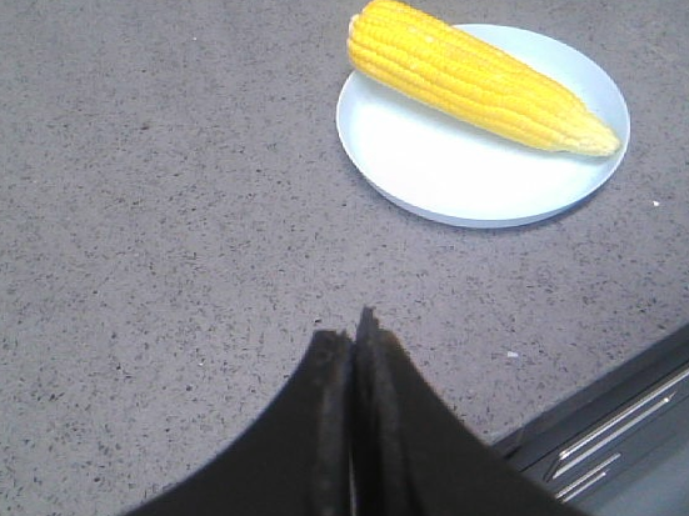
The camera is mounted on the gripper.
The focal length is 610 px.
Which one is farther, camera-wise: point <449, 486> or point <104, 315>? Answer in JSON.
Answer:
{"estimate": "point <104, 315>"}
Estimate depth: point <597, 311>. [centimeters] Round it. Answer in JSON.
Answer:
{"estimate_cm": 31}
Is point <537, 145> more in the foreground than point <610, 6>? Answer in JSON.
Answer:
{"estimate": true}
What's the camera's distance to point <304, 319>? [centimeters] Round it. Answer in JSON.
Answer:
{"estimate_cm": 33}
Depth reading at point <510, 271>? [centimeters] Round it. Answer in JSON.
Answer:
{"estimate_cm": 33}
